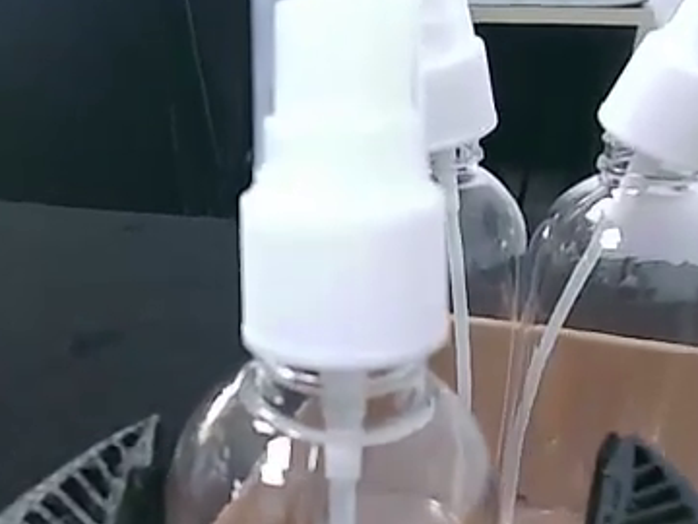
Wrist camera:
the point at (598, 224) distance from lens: 17.4 cm
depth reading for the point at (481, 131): 17.5 cm
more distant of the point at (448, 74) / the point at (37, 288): The point at (37, 288)
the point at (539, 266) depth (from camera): 18.3 cm
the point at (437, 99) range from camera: 16.7 cm
